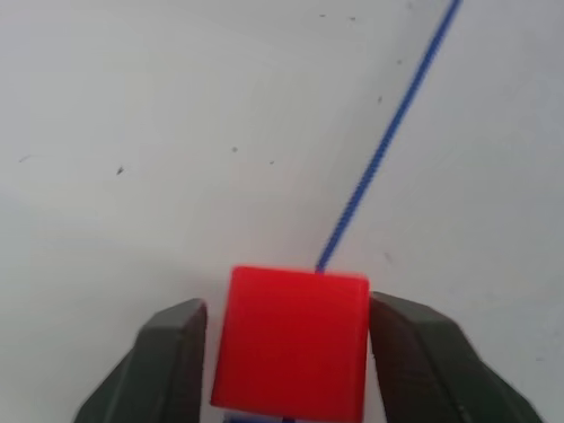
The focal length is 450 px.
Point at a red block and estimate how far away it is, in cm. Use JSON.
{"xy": [293, 349], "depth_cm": 8.8}
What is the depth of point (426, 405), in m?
0.069
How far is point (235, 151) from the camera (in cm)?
12.2
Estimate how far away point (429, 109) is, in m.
0.118
